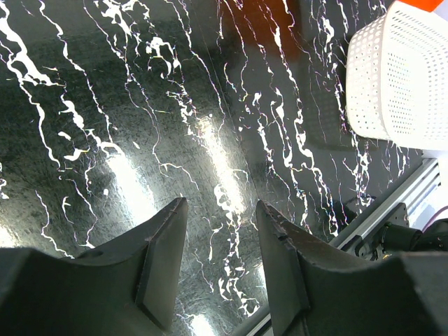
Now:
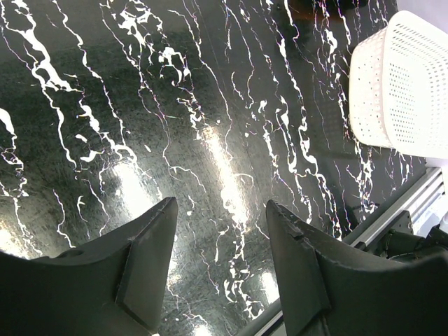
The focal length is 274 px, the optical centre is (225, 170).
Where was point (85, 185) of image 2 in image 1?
[70, 186]
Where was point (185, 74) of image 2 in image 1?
[175, 66]
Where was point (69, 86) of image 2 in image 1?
[49, 80]
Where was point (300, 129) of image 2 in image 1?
[296, 121]
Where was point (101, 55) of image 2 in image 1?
[83, 46]
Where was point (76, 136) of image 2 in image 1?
[59, 133]
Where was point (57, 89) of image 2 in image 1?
[36, 84]
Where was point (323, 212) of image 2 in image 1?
[319, 206]
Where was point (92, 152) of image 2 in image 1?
[76, 150]
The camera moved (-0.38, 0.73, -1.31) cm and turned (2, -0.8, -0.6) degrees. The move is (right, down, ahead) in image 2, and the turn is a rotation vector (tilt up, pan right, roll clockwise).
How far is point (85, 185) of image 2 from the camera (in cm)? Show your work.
Match in image 1: (70, 186)
Lens distortion: small
Without the rotation = (70, 186) rotated by (-2, 0.8, 0.6) degrees = (74, 194)
Parallax in x = 74 - 85 = -11 px
Pixels from centre = 74 - 225 = -151 px
Depth = (focal length × move right - pixels from centre × move ahead) / parallax = (274 × (-0.38) - (-151) × (-1.31)) / (-11) = (-104.12 - 197.81) / (-11) = -301.93 / (-11) = 27.4 cm
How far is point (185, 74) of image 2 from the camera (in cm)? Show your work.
Match in image 1: (175, 66)
Lens distortion: small
Without the rotation = (175, 66) rotated by (-2, 0.8, 0.6) degrees = (181, 77)
Parallax in x = 181 - 185 = -4 px, too small to triangulate
Estimated depth ≈ 33.9 cm
